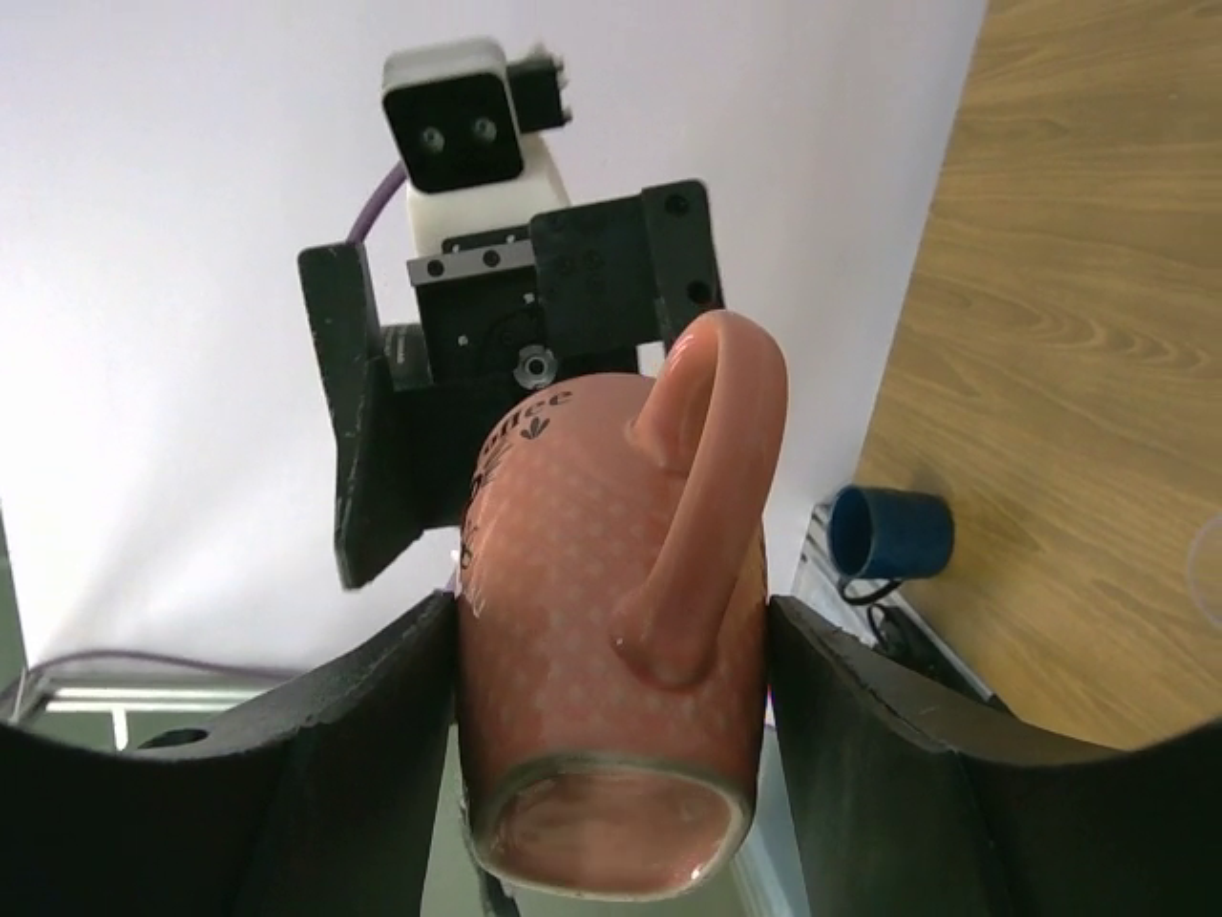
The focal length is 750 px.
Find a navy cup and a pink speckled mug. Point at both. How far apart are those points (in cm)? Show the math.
Navy cup: pixel (888, 533), depth ~ 66.0 cm
Pink speckled mug: pixel (613, 577), depth ~ 12.7 cm
Gap in the image plane ~ 24.4 cm
Depth gap = 66.0 - 12.7 = 53.3 cm
Total distance = sqrt(gap in the image plane**2 + depth gap**2) = sqrt(24.4**2 + 53.3**2) = 58.6 cm
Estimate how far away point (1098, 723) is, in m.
0.51
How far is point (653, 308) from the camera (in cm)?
24.8
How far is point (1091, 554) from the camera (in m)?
0.53
